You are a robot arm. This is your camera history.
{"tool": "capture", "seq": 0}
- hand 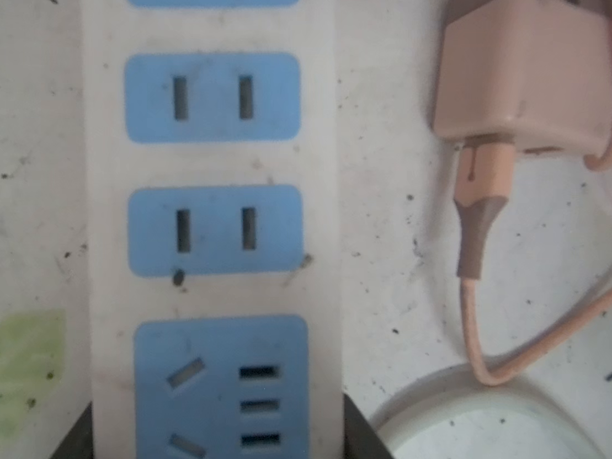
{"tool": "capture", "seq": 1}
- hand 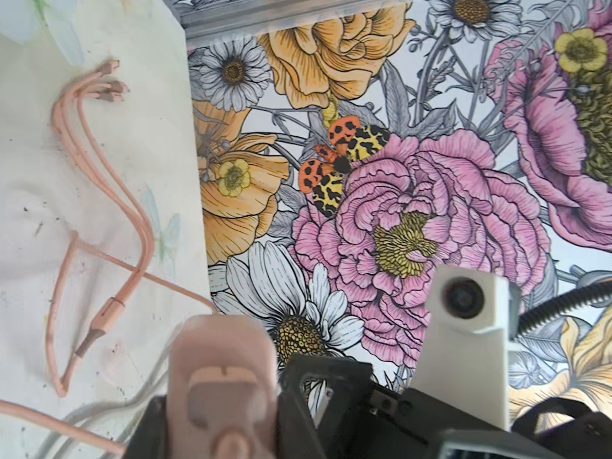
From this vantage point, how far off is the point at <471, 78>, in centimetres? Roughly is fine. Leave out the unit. 61
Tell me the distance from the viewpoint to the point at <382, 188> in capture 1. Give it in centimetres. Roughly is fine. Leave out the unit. 62
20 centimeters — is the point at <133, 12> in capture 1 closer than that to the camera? No.
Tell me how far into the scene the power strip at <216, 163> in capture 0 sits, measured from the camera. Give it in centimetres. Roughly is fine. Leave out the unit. 7
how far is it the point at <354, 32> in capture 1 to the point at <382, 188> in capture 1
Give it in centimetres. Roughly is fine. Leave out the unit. 24
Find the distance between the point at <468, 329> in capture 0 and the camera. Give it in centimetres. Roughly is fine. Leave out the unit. 13
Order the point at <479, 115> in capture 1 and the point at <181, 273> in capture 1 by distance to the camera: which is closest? point at <181, 273> in capture 1
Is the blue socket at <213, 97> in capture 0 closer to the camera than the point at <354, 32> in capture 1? Yes.
